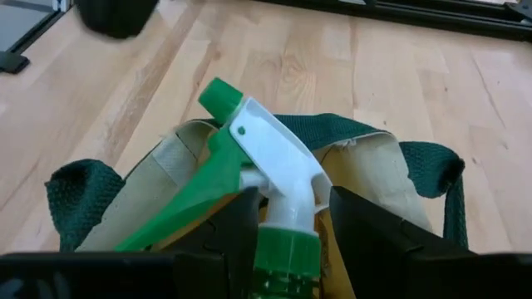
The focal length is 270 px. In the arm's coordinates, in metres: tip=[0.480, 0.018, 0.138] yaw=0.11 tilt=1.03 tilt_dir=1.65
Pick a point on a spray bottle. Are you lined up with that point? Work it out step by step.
Spray bottle: pixel (266, 183)
Going straight down, the gripper lands at: (292, 197)
Error right in the image ≈ -0.011 m
Error up in the image ≈ 0.004 m
Image right, in the arm's axes = (cos(yaw), sin(yaw)) = (cos(0.11), sin(0.11)) = (0.994, 0.110)
Image up, in the arm's axes = (-sin(yaw), cos(yaw)) = (-0.110, 0.994)
Move = error right · image right + error up · image up = -0.011 · (0.994, 0.110) + 0.004 · (-0.110, 0.994) = (-0.011, 0.003) m
Target = tip + move = (0.480, 0.018) + (-0.011, 0.003) = (0.469, 0.021) m
Distance to move = √((-0.011)² + 0.003²) = 0.011 m
Lined up (within 0.02 m)? 0.011 < 0.02, so yes
